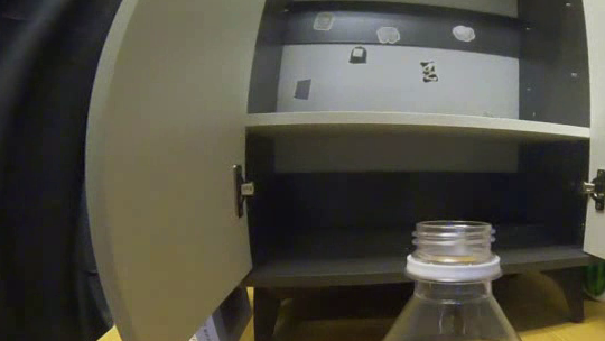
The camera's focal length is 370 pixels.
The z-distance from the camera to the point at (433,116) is 0.39 m.
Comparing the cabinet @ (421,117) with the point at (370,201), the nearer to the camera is the cabinet @ (421,117).
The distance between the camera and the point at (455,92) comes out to 0.64 m.
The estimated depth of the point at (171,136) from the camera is 0.24 m.
